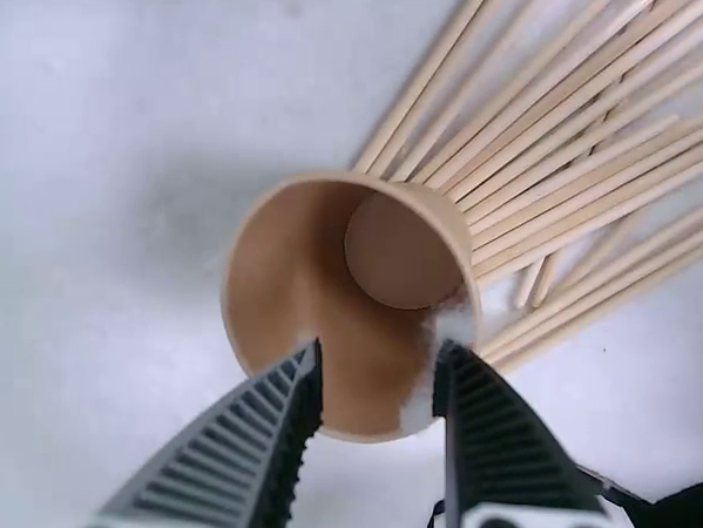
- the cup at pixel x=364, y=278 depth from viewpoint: 23cm
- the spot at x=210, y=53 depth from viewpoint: 21cm
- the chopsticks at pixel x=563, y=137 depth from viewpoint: 21cm
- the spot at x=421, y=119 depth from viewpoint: 21cm
